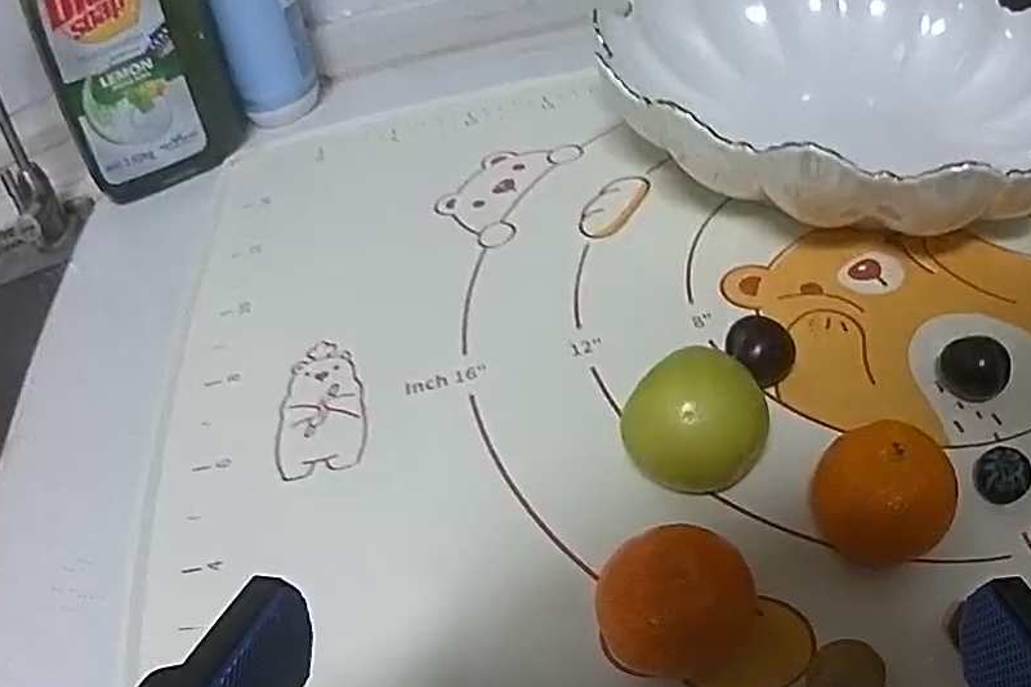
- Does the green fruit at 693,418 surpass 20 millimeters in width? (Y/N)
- Y
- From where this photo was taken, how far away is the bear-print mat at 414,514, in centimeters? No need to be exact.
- ~27 centimeters
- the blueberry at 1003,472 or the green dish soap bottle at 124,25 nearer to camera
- the blueberry
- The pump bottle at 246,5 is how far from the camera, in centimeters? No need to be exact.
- ~43 centimeters
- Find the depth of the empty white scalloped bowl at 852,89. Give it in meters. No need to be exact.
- ~0.46 meters
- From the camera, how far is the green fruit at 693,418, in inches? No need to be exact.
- ~10 inches
